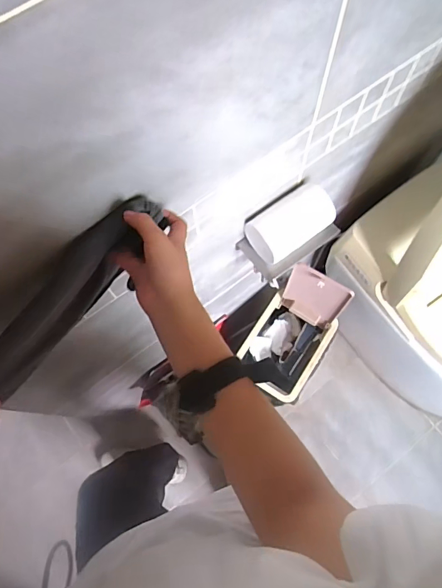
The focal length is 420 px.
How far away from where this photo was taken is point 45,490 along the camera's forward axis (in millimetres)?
1247

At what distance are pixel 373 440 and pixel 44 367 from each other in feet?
3.298

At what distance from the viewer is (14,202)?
335 mm

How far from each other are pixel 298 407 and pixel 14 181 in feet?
3.894

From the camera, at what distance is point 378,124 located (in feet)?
2.327

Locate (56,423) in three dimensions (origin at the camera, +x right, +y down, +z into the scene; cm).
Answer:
(-51.1, 40.4, 129.0)

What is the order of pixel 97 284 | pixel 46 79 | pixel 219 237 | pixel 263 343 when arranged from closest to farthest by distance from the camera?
pixel 46 79 < pixel 97 284 < pixel 219 237 < pixel 263 343

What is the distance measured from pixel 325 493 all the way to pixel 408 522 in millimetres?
85

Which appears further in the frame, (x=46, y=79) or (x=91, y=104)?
(x=91, y=104)

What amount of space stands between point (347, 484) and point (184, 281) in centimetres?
112.5

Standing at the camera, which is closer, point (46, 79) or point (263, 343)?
point (46, 79)

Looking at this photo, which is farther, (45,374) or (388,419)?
(388,419)

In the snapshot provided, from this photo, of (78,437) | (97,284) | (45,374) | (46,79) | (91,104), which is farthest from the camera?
(78,437)

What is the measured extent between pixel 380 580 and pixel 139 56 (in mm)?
364

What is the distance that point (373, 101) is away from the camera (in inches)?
24.74

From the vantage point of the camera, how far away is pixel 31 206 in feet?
1.146

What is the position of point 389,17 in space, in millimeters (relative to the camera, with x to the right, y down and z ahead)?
(194, -318, 477)

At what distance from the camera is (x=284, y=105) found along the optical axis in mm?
478

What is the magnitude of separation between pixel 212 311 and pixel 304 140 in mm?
510

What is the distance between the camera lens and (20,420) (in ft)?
4.132

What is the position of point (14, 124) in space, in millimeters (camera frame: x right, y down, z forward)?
(-141, -116, 284)

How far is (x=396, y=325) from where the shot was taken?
0.980 metres

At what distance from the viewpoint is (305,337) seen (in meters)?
1.081
